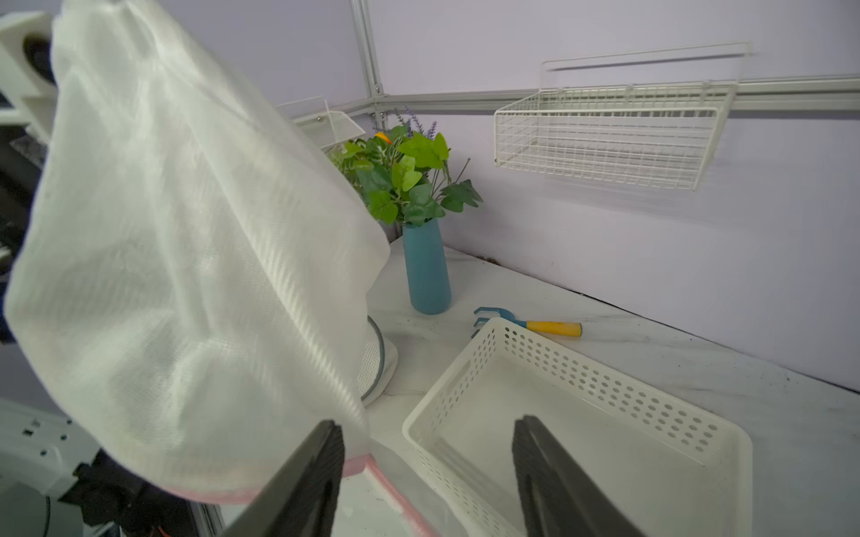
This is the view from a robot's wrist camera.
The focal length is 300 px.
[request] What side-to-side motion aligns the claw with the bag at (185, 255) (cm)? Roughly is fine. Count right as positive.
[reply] -10
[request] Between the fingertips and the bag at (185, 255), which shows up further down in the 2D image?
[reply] the fingertips
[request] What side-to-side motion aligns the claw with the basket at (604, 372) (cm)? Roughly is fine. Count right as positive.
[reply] 26
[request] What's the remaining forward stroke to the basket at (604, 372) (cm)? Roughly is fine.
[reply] 27
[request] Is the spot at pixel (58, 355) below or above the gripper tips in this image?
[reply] above
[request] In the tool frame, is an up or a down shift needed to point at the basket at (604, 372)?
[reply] down
